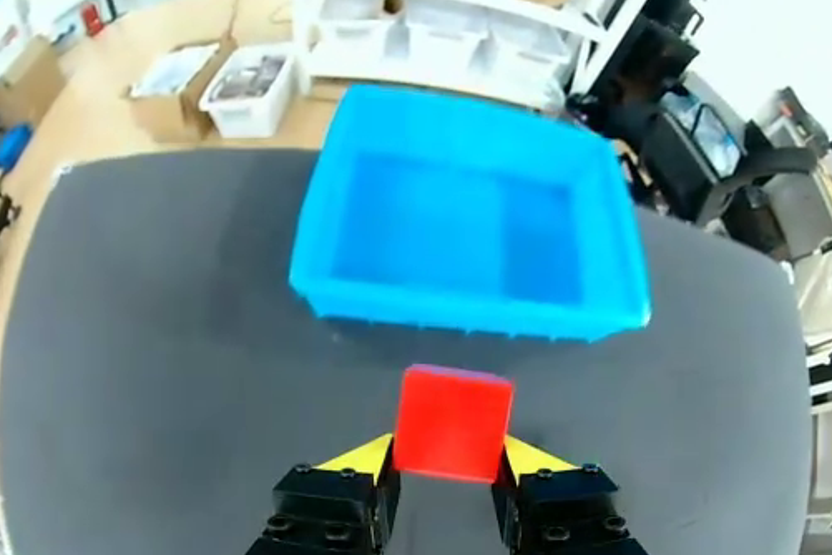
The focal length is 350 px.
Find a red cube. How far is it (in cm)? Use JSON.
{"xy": [452, 422], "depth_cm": 9.9}
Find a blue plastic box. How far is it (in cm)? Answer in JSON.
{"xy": [455, 213], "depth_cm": 28.3}
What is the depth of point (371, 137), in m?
0.265
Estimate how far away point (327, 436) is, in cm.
21.1
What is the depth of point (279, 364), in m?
0.218
